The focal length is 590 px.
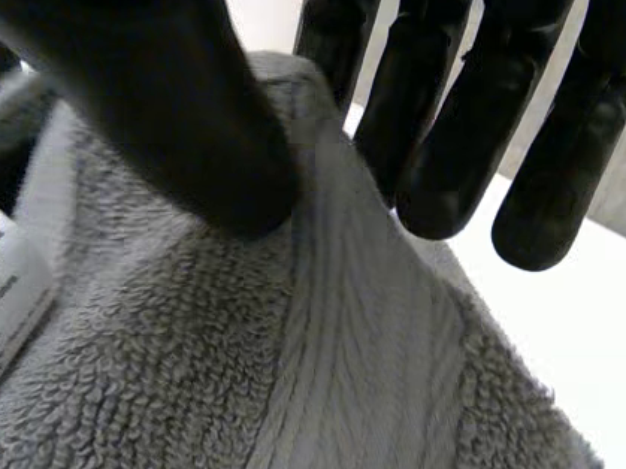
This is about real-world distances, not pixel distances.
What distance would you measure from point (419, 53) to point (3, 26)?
9.3cm

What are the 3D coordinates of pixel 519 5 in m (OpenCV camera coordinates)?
(0.040, -0.045, 0.113)

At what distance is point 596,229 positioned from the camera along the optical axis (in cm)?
59.6

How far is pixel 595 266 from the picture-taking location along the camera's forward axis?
49.4 cm

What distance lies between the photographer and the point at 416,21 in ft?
0.443

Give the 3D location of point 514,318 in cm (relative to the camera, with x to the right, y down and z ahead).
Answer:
(12.8, 5.4, 36.3)

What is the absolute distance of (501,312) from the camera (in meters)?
0.365

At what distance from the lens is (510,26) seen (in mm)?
117

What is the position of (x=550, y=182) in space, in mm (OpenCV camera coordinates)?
(47, -10, 114)

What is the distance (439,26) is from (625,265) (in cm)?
46.3

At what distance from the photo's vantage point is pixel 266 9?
936mm

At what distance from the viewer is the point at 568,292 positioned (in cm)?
42.7

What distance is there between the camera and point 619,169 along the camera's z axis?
60.3cm

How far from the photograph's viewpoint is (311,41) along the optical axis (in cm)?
14.3
